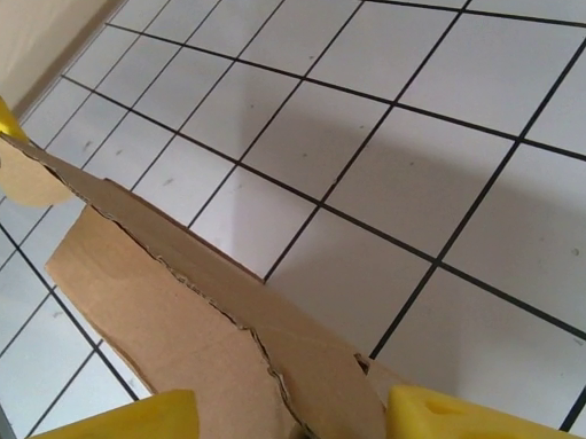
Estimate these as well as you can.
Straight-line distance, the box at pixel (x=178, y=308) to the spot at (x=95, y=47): 24.1in.
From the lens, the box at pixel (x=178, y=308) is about 5.9in away.
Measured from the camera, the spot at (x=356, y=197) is 13.2in away.
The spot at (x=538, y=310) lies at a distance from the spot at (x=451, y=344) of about 2.0in.
